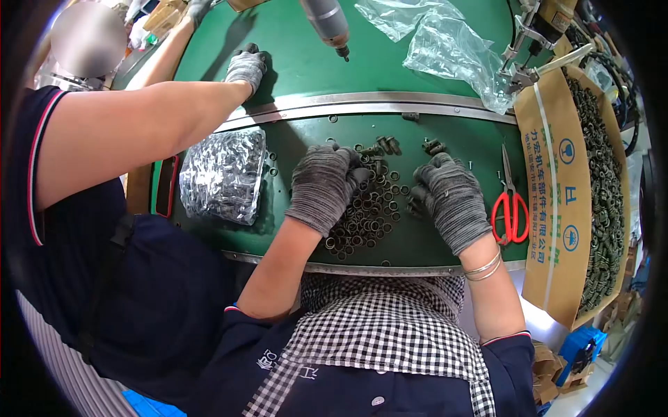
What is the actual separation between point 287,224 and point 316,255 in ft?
0.36

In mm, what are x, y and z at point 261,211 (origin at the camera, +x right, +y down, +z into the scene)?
(-125, 15, 371)

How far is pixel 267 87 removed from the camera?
375mm

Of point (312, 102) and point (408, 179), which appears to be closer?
point (408, 179)

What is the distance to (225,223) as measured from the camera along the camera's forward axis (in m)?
0.39

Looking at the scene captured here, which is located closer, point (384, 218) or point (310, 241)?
point (310, 241)

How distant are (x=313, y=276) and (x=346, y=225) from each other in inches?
7.73

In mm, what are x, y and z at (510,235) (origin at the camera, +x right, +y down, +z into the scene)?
(298, 54, 262)

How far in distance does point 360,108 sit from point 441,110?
140 mm

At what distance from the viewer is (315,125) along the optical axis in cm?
35.5

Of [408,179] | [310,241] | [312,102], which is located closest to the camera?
[310,241]

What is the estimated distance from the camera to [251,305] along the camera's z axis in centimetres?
26.6

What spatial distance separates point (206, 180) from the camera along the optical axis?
32.6cm

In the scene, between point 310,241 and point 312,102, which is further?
point 312,102

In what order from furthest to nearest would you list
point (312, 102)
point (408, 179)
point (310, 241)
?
point (312, 102) → point (408, 179) → point (310, 241)

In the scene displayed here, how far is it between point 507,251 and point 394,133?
283 mm

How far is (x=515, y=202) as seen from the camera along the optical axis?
0.873 feet

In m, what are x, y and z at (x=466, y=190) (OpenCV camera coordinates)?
(0.158, -0.014, 0.215)

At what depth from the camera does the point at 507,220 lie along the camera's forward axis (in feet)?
0.87

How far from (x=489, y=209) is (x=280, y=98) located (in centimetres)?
43.5

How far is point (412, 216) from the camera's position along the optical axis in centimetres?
30.6

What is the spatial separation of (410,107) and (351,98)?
0.10m

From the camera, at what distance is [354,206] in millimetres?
322
